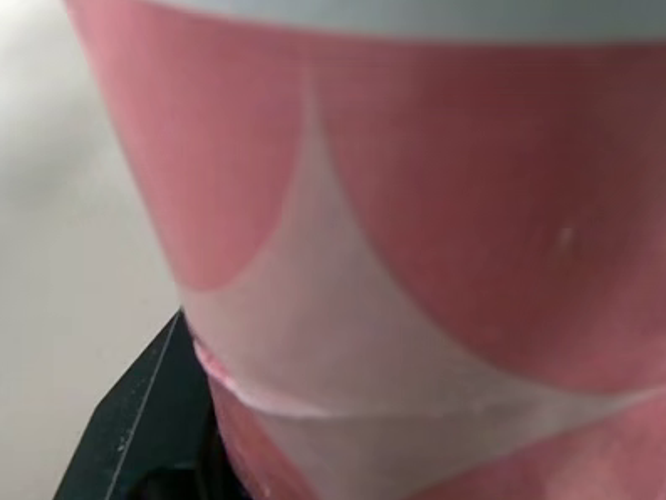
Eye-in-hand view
How far apart, point to point, are the point at (x=126, y=492) and the point at (x=128, y=413) in centimetres?

0.9cm.

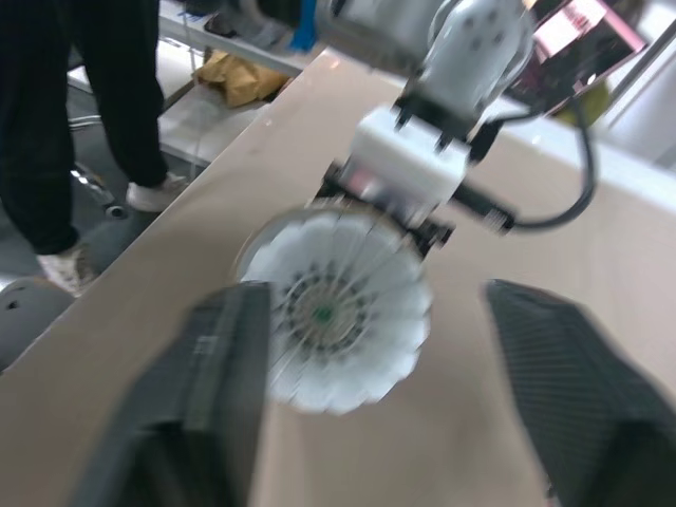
How far apart, point to point, are the point at (x=22, y=377) and the point at (x=321, y=266) in centimetres?

17.1cm.

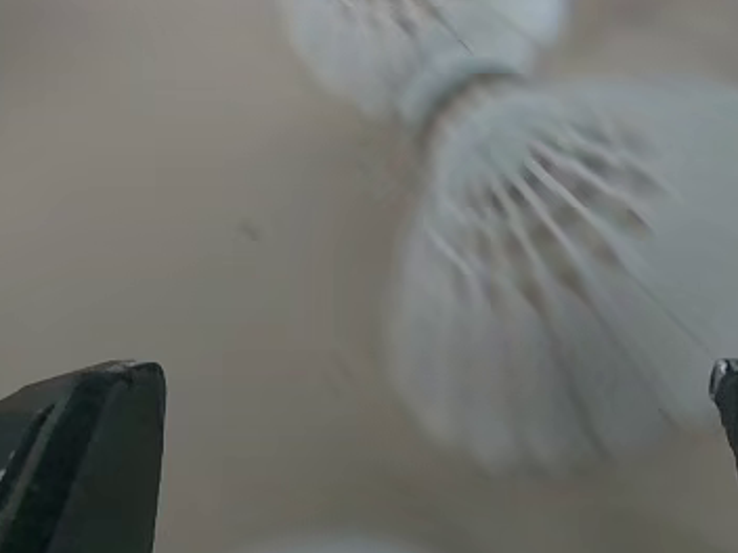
How far apart, point to point, are the point at (x=474, y=200) and the point at (x=590, y=183) in centimetres?

2.1cm.

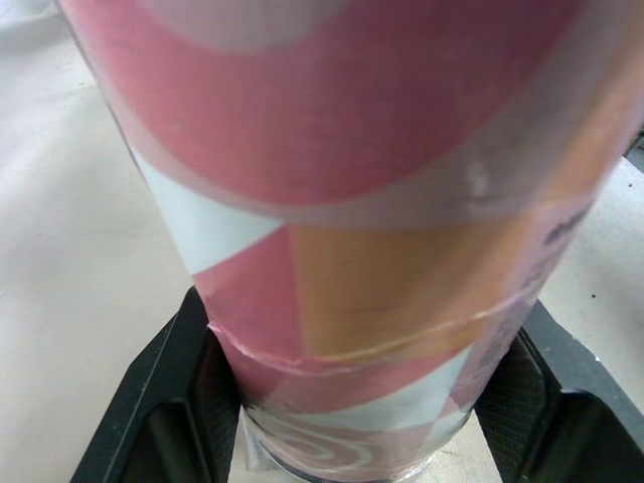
How far apart, point to point, are the point at (x=597, y=295) and the point at (x=19, y=212) in centimetres?

21.2cm.

